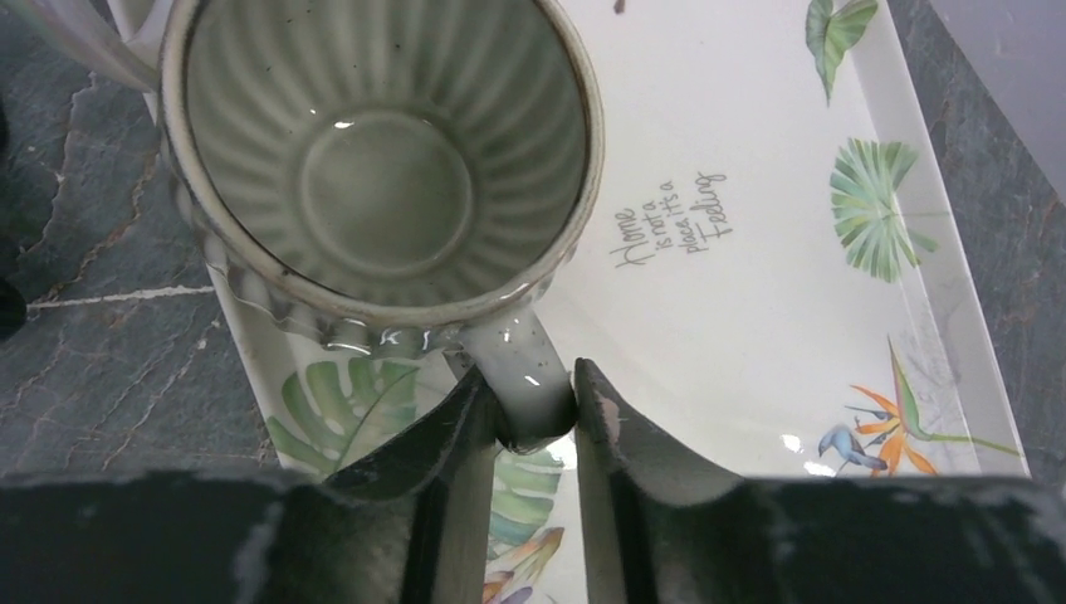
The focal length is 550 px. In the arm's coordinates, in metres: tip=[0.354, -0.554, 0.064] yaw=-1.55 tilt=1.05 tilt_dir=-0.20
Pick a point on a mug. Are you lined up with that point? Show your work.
Mug: pixel (382, 125)
Going straight down, the gripper lands at: (534, 371)
Error right in the image ≈ -0.040 m
Error up in the image ≈ 0.078 m
Image right, in the arm's axes = (cos(yaw), sin(yaw)) = (cos(-1.55), sin(-1.55)) = (0.021, -1.000)
Image up, in the arm's axes = (-sin(yaw), cos(yaw)) = (1.000, 0.021)
Move = error right × image right + error up × image up = -0.040 × (0.021, -1.000) + 0.078 × (1.000, 0.021) = (0.077, 0.042) m
Target = tip + move = (0.354, -0.554) + (0.077, 0.042) = (0.431, -0.512) m
Length of the move = √(0.077² + 0.042²) = 0.088 m
Lined up (within 0.02 m)? 0.088 ≥ 0.02, so no
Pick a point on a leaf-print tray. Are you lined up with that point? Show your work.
Leaf-print tray: pixel (761, 295)
Going straight down, the gripper lands at: (534, 371)
Error right in the image ≈ 0.118 m
Error up in the image ≈ 0.031 m
Image right, in the arm's axes = (cos(yaw), sin(yaw)) = (cos(-1.55), sin(-1.55)) = (0.021, -1.000)
Image up, in the arm's axes = (-sin(yaw), cos(yaw)) = (1.000, 0.021)
Move = error right × image right + error up × image up = 0.118 × (0.021, -1.000) + 0.031 × (1.000, 0.021) = (0.033, -0.117) m
Target = tip + move = (0.354, -0.554) + (0.033, -0.117) = (0.387, -0.671) m
Length of the move = √(0.033² + (-0.117)²) = 0.122 m
Lined up (within 0.02 m)? 0.122 ≥ 0.02, so no
